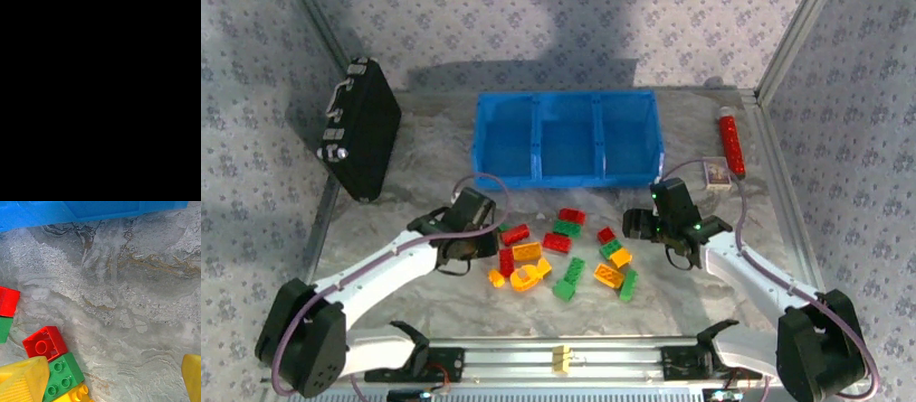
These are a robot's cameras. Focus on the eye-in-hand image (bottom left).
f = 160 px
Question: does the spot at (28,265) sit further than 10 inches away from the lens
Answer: no

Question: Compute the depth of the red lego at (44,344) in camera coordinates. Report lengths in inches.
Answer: about 6.7 inches

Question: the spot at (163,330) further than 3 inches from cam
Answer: yes

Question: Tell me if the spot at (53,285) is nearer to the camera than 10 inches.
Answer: yes

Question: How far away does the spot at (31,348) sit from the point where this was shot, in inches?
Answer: about 6.7 inches

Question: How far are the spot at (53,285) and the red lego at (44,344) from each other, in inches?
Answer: about 2.7 inches

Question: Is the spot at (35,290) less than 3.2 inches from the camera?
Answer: no

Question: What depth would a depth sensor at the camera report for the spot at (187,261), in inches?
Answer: about 6.4 inches

